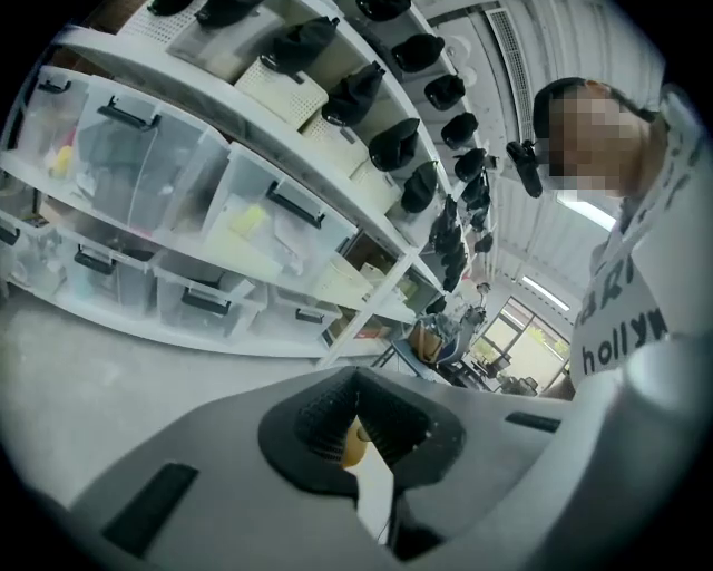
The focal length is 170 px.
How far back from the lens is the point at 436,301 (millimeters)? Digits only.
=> 1588
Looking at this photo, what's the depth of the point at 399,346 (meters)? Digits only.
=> 1.277
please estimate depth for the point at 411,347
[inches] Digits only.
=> 53.2
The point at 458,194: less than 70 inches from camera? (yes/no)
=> Yes
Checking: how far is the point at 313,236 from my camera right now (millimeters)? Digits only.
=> 500
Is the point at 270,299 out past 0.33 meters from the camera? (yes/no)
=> Yes
